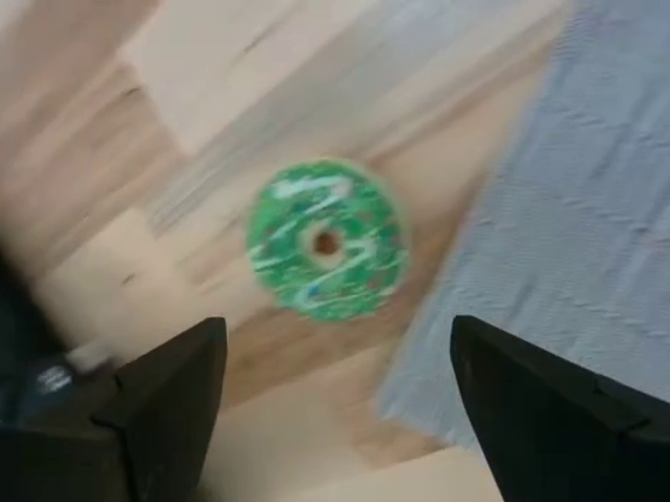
How wide do my fingers need to spread to hold the tiny green donut?
=> roughly 5.0 cm
distance from camera to the tiny green donut?
=> roughly 13.8 cm
